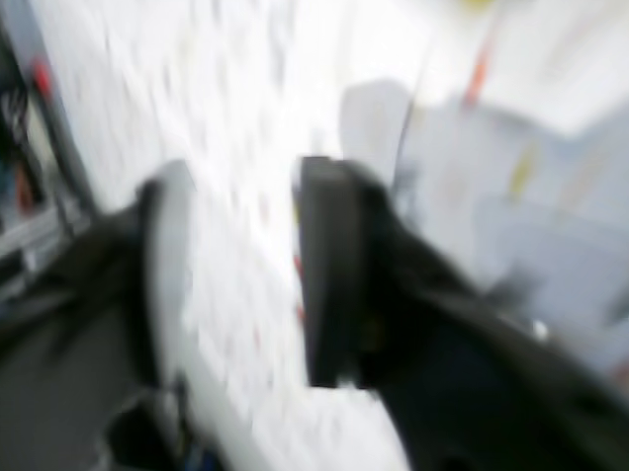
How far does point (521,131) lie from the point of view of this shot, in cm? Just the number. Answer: 10.4
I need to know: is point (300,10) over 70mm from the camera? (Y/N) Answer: Y.
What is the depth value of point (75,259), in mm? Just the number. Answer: 86
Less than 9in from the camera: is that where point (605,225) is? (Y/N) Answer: Y.
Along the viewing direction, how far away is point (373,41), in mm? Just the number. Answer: 126
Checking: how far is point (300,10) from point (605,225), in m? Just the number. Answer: 0.092
